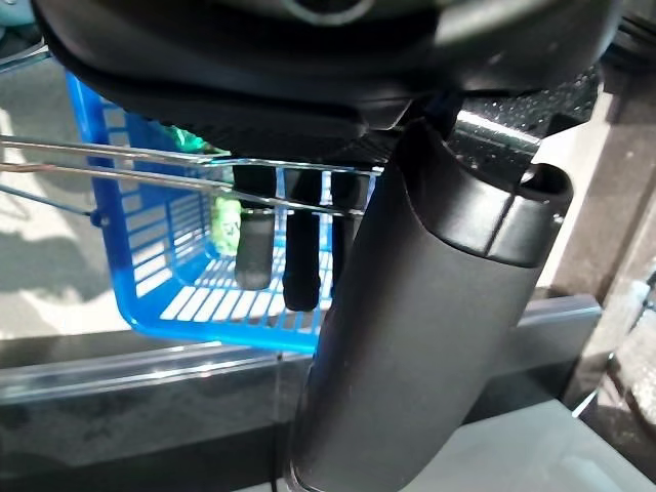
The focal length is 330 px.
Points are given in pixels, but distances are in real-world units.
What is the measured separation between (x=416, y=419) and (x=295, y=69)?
0.08 m

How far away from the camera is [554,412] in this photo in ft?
2.82

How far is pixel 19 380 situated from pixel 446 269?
62.3 centimetres

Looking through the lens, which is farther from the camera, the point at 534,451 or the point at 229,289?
the point at 534,451

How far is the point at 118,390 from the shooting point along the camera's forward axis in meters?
0.48

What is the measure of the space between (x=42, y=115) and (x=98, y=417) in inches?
16.70

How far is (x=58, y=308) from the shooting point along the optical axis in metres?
0.51

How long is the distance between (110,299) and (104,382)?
12.5 cm

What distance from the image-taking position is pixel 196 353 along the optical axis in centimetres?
52.9

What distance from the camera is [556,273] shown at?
897mm

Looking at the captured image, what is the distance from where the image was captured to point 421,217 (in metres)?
0.06

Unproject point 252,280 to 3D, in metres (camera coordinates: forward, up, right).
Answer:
(0.177, -0.020, -0.045)

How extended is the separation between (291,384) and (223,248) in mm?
279

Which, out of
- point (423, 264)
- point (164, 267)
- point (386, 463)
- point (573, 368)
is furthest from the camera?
point (573, 368)

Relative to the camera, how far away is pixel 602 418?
0.96 metres

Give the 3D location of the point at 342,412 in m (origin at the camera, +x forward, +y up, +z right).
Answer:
(0.079, -0.040, 0.001)

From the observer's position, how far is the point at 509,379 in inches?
31.01

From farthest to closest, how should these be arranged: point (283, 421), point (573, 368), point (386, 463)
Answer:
point (573, 368)
point (283, 421)
point (386, 463)

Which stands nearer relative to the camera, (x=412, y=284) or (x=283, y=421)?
(x=412, y=284)

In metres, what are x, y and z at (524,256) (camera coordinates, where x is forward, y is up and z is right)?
(0.062, -0.003, 0.035)

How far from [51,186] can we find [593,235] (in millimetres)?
1076

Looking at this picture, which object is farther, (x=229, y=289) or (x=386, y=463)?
(x=229, y=289)

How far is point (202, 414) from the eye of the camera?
54.1cm
